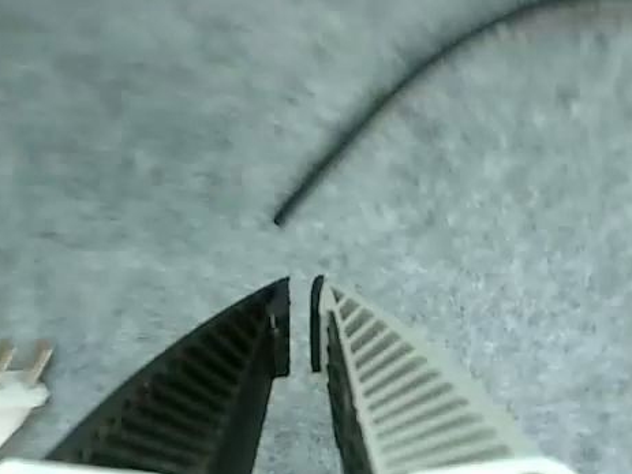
Range to pixel (101, 152) (millimeters)? Reply in plain English. That's 161 mm.
What's the z-distance of pixel (352, 19) from the camera (millimeters)? Reply in plain English. Its depth is about 141 mm.
Along the viewing direction, how far away is pixel (513, 101) (millimeters)? Reply in plain English. It's roughly 139 mm from the lens.
How much is the distance from pixel (352, 19) to pixel (513, 101) (millimeters)? Reply in plain English. Somewhere around 41 mm.
